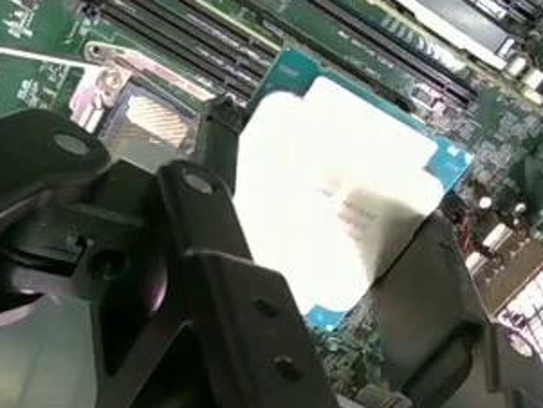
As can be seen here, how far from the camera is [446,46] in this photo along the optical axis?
0.771ft

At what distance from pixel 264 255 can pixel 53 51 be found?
0.194 meters

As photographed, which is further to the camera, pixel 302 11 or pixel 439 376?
pixel 302 11

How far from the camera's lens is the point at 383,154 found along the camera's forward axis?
0.147 m

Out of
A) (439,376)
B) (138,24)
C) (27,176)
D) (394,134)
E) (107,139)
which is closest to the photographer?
(27,176)

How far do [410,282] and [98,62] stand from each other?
198 mm

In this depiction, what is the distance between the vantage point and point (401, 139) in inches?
5.87

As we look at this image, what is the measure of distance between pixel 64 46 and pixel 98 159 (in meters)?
0.211

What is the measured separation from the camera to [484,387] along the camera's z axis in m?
0.110

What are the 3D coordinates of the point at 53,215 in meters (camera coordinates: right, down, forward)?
(-0.031, 0.002, 0.102)

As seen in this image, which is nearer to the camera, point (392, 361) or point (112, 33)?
point (392, 361)

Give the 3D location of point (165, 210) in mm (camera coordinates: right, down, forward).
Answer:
(-16, 1, 106)

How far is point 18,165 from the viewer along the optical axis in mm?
98

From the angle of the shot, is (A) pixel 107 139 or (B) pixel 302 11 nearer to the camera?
(B) pixel 302 11

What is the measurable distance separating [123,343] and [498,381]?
0.058 m

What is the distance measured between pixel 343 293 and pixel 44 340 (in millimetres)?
210

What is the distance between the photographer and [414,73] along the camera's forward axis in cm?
30.9

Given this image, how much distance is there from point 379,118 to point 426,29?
96 millimetres

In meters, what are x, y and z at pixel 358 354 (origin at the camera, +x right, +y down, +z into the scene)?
(0.047, 0.082, 0.385)

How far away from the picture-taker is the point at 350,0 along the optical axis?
0.969 feet

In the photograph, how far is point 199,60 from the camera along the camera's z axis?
0.303 m

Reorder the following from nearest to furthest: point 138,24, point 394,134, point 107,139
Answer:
point 394,134, point 138,24, point 107,139

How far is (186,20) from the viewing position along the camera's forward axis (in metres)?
0.296
